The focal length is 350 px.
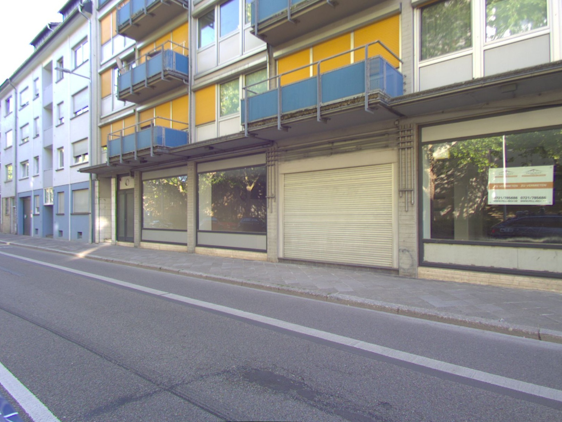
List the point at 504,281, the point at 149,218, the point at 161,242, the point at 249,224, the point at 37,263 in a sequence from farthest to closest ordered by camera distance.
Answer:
the point at 249,224, the point at 149,218, the point at 161,242, the point at 37,263, the point at 504,281

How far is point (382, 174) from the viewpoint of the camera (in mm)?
8542

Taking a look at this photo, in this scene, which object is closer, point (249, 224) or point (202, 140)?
point (202, 140)

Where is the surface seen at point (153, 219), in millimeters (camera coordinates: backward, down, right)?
(-15955, 364, -5930)

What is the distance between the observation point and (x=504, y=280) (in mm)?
7031

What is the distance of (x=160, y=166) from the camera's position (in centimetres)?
1424

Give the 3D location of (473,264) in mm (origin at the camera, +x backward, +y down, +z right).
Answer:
(-7417, 1065, 3918)

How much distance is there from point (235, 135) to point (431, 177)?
210 inches

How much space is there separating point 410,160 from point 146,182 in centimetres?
1179

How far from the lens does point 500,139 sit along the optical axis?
7612 mm

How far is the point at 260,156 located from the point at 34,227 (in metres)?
22.1

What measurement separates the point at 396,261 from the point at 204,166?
7528 mm

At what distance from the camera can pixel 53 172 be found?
22.2 metres

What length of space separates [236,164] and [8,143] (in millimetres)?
29358

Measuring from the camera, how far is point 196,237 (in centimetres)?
1290

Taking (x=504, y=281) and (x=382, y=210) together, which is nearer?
(x=504, y=281)

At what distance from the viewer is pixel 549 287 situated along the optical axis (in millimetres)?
6607

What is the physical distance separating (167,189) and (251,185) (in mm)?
5989

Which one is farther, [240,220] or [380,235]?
[240,220]

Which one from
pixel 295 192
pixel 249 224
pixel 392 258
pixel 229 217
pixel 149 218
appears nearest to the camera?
pixel 392 258

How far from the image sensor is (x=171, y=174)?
14.0 m

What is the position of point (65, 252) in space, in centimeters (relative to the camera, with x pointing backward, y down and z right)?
(-1532, 181, -975)

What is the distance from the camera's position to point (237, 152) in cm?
1146
